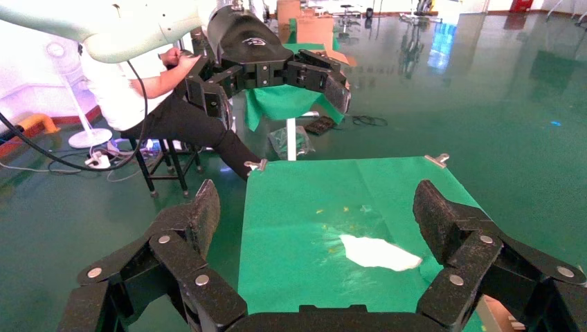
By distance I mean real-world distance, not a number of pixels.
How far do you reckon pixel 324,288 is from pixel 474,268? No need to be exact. Pixel 324,288 and pixel 474,268 sit about 0.52 m from each other.
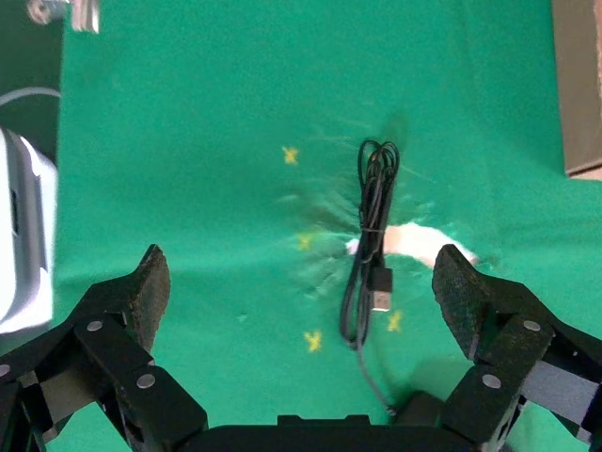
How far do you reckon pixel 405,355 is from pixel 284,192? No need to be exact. Pixel 405,355 and pixel 284,192 sit about 0.16 m from each other.
